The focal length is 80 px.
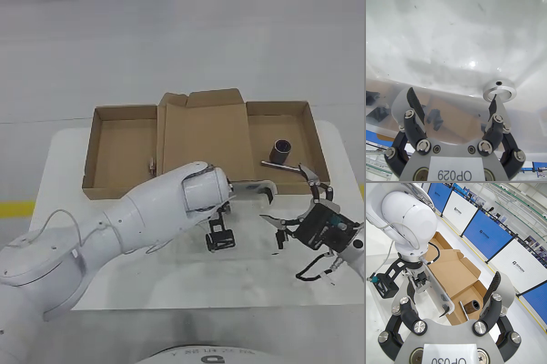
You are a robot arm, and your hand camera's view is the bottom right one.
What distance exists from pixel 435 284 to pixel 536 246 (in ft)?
16.36

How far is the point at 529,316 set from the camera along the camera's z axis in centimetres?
214.2

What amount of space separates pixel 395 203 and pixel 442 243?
22.76 inches

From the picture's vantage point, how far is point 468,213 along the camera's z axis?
2753 mm

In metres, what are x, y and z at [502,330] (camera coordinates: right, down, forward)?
(0.042, 0.052, 0.077)

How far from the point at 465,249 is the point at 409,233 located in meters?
2.51

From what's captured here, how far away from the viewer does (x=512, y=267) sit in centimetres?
247.1

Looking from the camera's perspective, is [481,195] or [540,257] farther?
[481,195]

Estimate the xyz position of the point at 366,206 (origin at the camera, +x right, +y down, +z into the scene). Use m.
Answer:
(-0.151, -0.113, 0.118)

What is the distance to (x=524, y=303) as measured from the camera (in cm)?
244.2

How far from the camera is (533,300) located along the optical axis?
2342mm

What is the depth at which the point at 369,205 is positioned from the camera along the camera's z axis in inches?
4.73

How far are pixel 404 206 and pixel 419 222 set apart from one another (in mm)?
31

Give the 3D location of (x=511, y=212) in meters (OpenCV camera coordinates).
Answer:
(2.508, -2.781, 3.648)

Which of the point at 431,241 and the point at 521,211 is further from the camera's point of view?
the point at 521,211

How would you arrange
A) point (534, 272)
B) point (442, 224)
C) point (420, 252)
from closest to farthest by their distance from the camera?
point (420, 252) → point (534, 272) → point (442, 224)

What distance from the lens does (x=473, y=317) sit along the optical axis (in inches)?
17.32

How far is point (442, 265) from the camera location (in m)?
0.48

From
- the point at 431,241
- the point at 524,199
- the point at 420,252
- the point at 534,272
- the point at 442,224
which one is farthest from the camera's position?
the point at 524,199

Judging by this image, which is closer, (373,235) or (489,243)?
(373,235)

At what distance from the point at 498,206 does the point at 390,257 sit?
5147 mm

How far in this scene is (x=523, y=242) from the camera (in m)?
2.31

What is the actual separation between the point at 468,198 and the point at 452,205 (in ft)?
2.10
